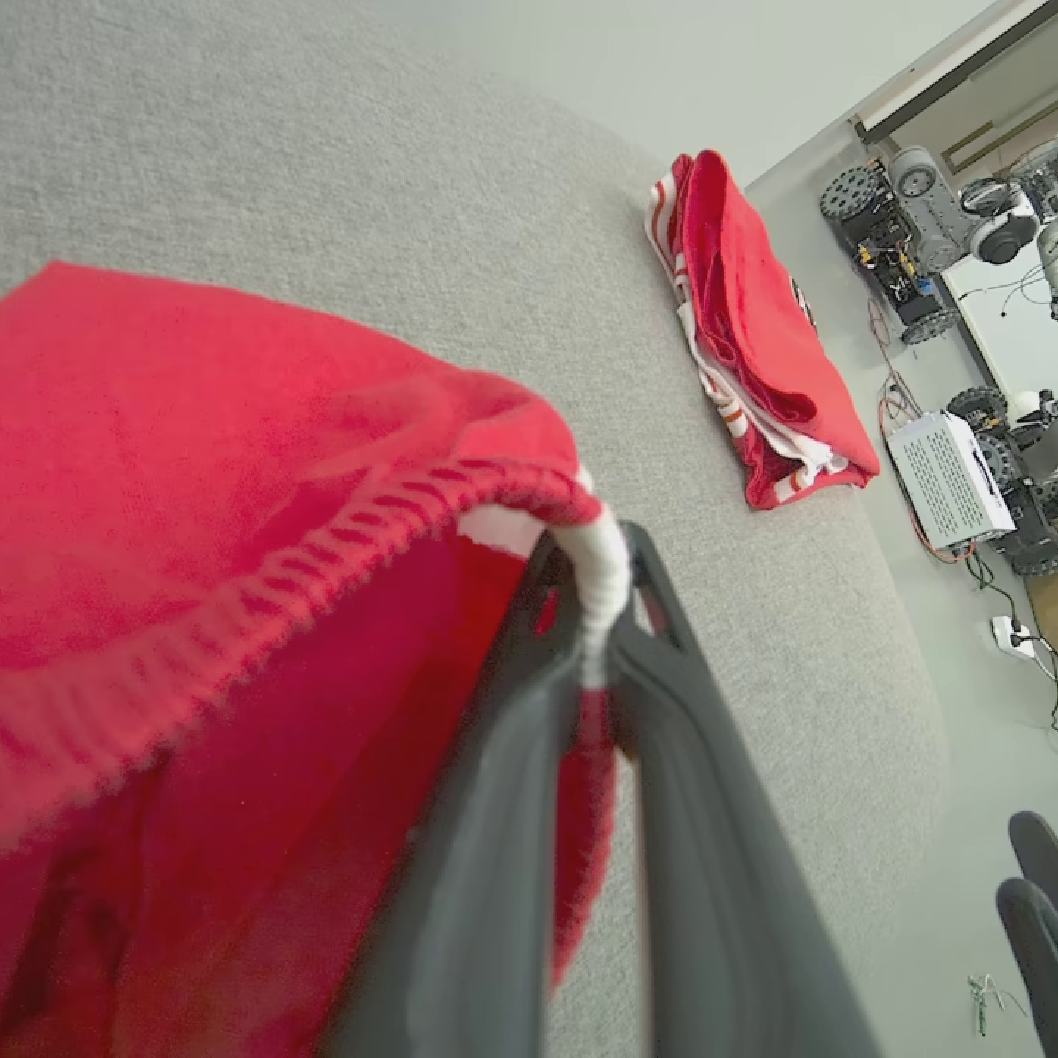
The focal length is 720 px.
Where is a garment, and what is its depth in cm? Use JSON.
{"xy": [764, 369], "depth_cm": 36.5}
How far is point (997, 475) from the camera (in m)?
2.191
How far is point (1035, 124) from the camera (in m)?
3.833
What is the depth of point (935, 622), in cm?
176.0
